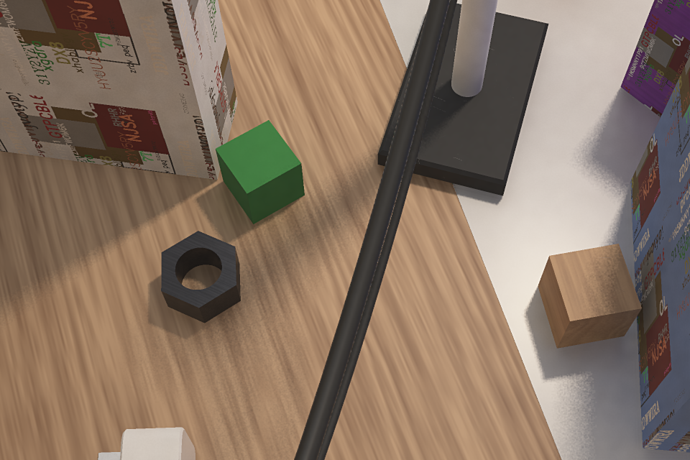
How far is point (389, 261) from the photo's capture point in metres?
0.523

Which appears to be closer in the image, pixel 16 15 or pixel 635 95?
pixel 16 15

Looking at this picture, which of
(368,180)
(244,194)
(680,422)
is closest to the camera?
(680,422)

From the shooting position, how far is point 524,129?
562mm

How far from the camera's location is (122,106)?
1.632 ft

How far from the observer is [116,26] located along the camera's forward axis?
439 mm

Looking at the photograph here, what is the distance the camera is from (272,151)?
518 millimetres

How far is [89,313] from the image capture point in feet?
1.680

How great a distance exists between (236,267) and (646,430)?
0.721 feet

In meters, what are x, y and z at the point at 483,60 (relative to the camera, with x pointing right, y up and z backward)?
(0.075, 0.093, -0.528)

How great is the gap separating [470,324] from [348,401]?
76mm

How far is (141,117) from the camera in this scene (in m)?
0.503

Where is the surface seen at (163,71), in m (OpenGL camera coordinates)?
(-0.087, 0.076, -0.464)

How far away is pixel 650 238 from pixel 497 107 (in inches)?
4.63

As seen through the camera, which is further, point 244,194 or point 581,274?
point 244,194

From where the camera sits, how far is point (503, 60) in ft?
1.860

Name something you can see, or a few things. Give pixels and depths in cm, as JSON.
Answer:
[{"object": "cube", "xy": [588, 295], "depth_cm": 47.2}]

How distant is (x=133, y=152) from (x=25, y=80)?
0.072m
